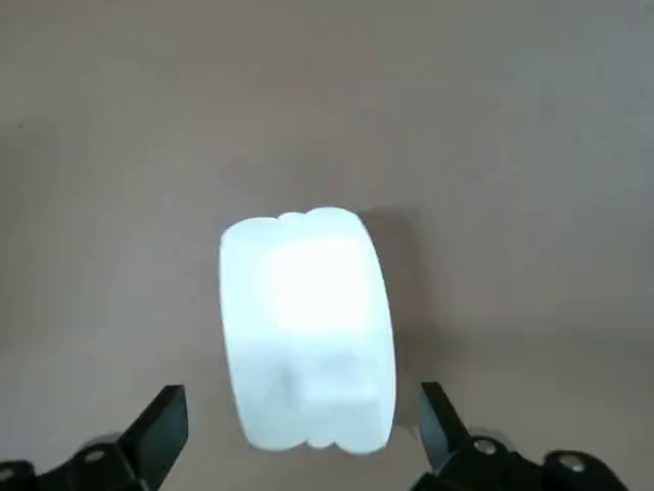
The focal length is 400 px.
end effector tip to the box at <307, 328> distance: 0.11 meters
